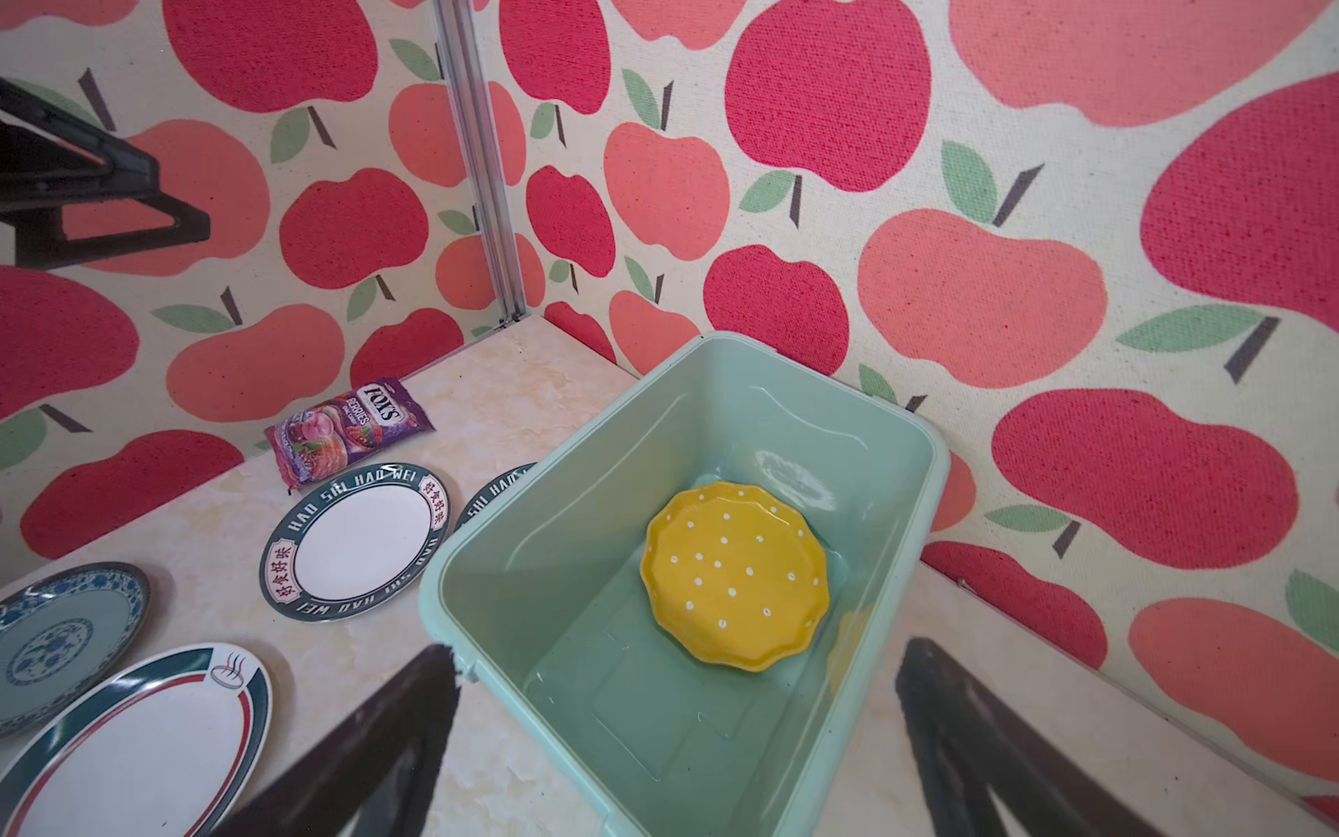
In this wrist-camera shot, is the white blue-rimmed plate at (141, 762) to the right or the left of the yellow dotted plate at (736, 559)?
left
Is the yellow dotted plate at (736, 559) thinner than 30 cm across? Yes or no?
yes
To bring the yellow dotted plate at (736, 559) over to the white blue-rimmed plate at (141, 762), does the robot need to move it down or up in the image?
down
